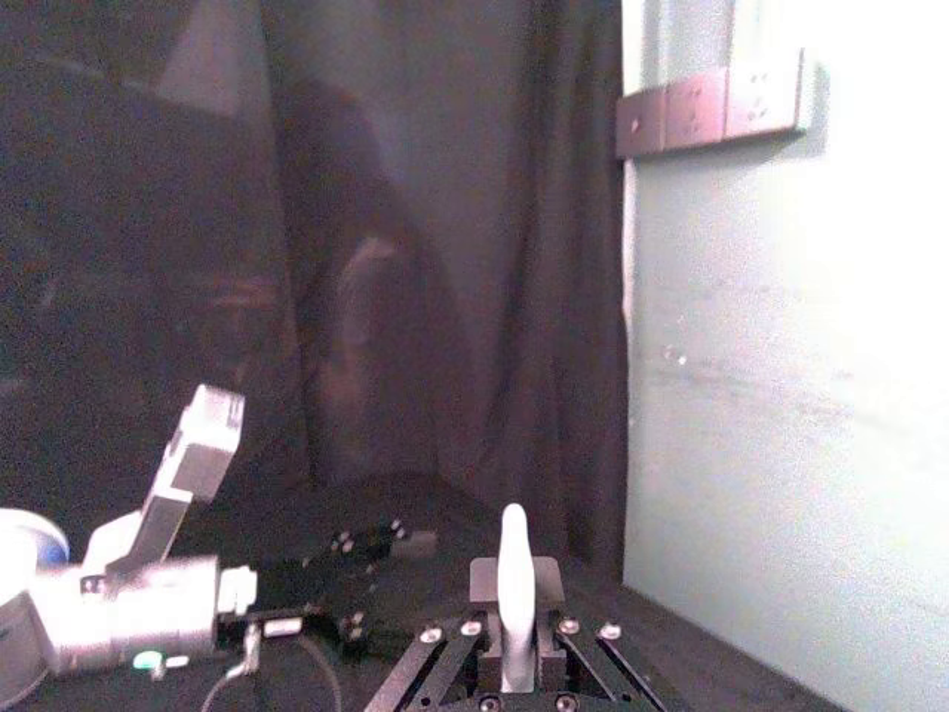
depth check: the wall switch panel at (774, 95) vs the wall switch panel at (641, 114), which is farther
The wall switch panel at (641, 114).
